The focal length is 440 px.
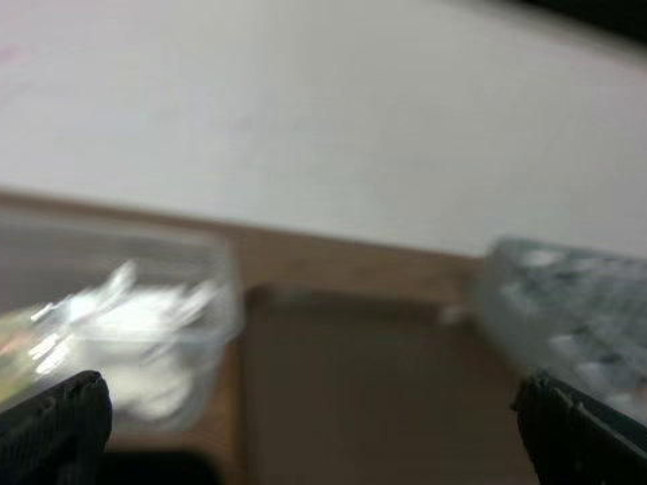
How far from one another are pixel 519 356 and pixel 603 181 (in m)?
0.448

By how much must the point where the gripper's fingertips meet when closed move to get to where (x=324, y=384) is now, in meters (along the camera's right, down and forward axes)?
(0.003, 0.095, 0.302)

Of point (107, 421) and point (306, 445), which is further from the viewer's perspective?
point (306, 445)

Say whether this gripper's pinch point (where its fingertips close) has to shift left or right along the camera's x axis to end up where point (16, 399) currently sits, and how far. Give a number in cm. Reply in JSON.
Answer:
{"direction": "left", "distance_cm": 19.2}

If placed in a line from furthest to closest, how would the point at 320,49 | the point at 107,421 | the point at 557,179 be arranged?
the point at 557,179, the point at 320,49, the point at 107,421

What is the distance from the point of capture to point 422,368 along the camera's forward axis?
17.94 inches

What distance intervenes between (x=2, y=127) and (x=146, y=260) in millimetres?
331

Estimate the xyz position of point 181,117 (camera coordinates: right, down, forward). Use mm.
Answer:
(-185, -162, 565)

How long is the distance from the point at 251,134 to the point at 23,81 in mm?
275

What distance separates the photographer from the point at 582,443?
7.5cm

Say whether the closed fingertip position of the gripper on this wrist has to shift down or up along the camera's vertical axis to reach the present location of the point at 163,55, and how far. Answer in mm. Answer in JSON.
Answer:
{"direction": "up", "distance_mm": 262}

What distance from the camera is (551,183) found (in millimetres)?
746

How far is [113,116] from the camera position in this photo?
0.546 metres

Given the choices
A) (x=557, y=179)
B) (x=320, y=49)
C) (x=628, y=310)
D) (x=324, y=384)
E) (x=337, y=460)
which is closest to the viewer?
(x=337, y=460)

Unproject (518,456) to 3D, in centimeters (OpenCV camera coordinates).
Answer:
(17.0, 18.6, 38.2)

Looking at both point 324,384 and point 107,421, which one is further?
point 324,384

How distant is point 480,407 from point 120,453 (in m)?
0.325

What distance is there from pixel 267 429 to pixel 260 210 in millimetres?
372

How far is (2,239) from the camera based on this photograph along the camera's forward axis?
327 mm

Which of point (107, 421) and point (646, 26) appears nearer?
point (107, 421)

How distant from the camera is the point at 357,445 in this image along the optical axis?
0.347 metres

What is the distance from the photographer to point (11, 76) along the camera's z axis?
501 millimetres

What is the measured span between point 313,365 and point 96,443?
0.335 meters

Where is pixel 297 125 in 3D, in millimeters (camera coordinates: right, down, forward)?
(-36, -161, 605)

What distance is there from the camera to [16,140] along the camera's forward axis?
1.751 ft

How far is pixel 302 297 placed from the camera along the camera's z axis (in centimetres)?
50.3

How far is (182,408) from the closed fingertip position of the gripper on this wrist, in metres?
0.250
